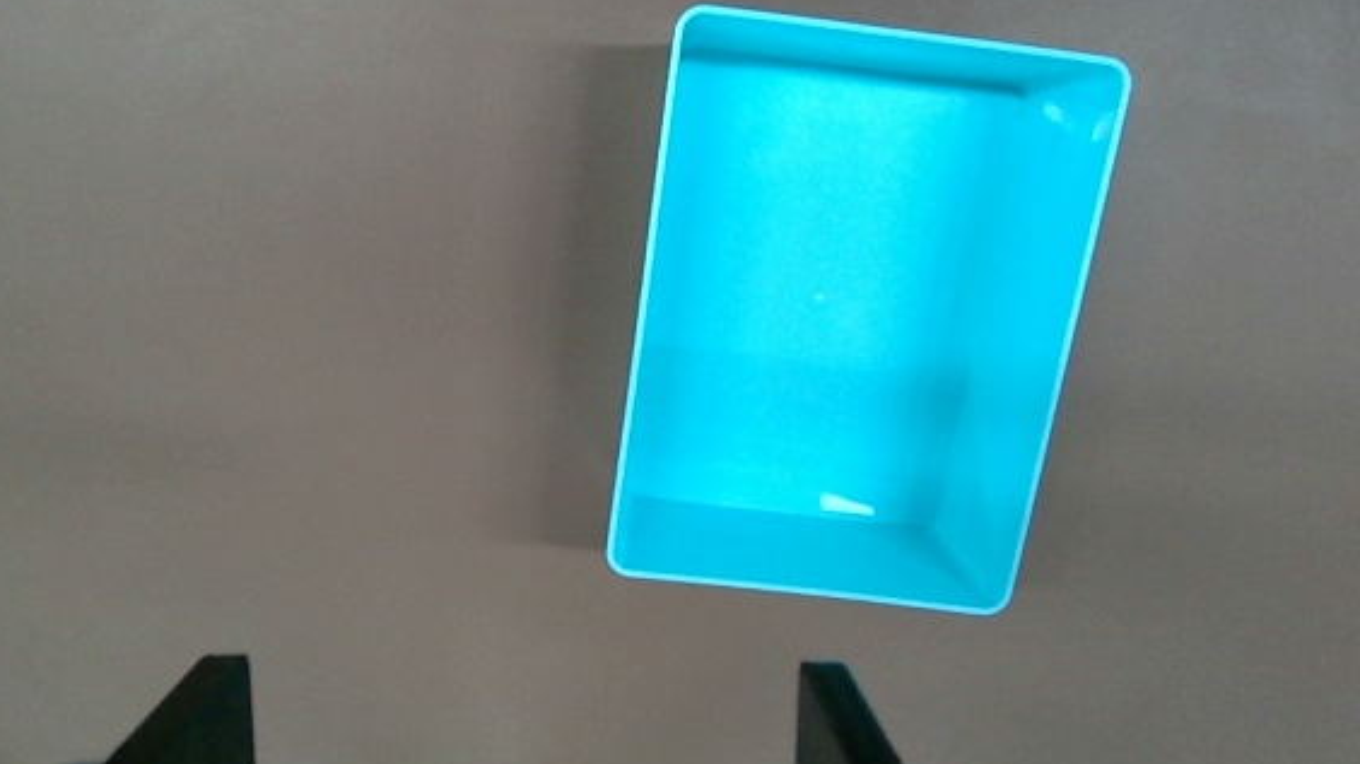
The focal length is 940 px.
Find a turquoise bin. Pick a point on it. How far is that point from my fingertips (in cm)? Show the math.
Where the fingertips would meet: at (532, 681), depth ~ 16.4 cm
Turquoise bin: at (881, 194), depth ~ 59.4 cm
Forward = object depth - fingertip depth = 59.4 - 16.4 = 43.0 cm
Right of the fingertips ~ 19.4 cm
Down from the fingertips ~ -15.4 cm
Total distance = sqrt(forward**2 + right**2 + down**2) = sqrt(43.0**2 + 19.4**2 + (-15.4)**2) = 49.6 cm
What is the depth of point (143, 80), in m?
0.585
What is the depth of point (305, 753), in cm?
69.2
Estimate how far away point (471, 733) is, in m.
0.686
